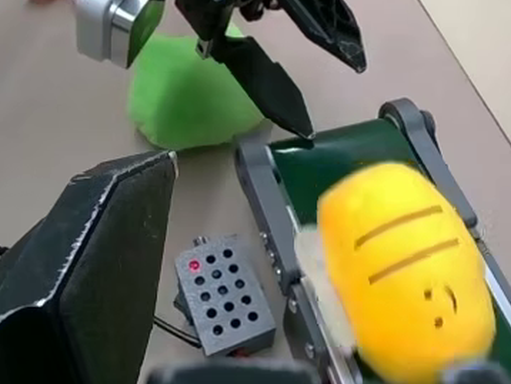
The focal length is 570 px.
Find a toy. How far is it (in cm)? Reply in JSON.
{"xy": [408, 270], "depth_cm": 24.1}
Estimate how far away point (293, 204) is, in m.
0.29
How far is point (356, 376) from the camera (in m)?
0.24
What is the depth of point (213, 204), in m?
0.36
